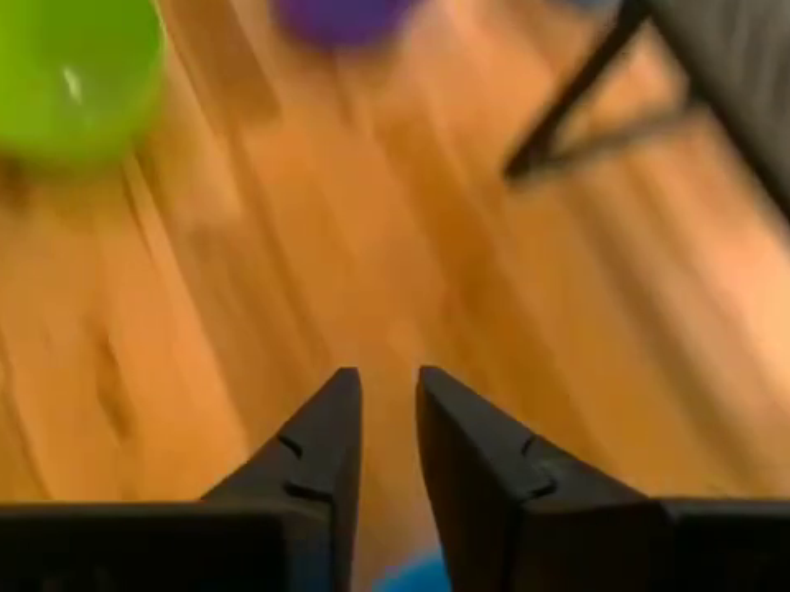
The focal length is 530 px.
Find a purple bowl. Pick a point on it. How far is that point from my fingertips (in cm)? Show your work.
Where the fingertips would meet: pixel (393, 386), depth: about 10.9 cm
Purple bowl: pixel (334, 23), depth: about 30.9 cm
Forward = object depth - fingertip depth = 30.9 - 10.9 = 20.0 cm
Right of the fingertips: about -1.5 cm
Down from the fingertips: about -17.8 cm
Total distance = sqrt(forward^2 + right^2 + down^2) = sqrt(20.0^2 + (-1.5)^2 + (-17.8)^2) = 26.8 cm
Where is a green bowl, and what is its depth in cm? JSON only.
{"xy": [30, 71], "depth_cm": 29.6}
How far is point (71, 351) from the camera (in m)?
0.255
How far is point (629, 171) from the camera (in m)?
0.333
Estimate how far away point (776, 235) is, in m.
0.333
